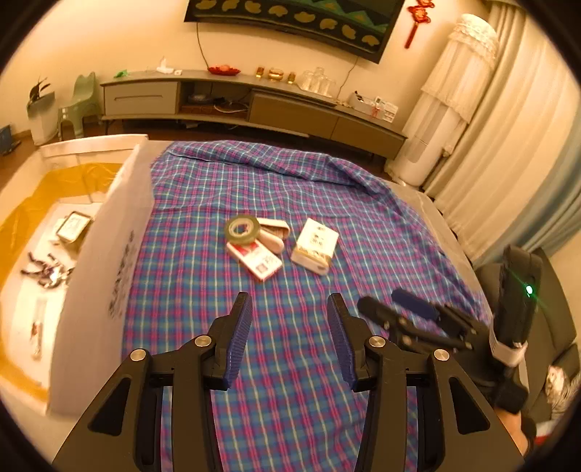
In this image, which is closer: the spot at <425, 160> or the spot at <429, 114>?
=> The spot at <429, 114>
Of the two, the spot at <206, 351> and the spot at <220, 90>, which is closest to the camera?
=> The spot at <206, 351>
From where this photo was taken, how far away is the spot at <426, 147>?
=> 1.40 m
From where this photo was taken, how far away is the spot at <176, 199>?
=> 0.33 m
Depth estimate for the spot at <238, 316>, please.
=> 0.10 m
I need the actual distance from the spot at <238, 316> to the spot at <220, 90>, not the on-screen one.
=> 1.77 m
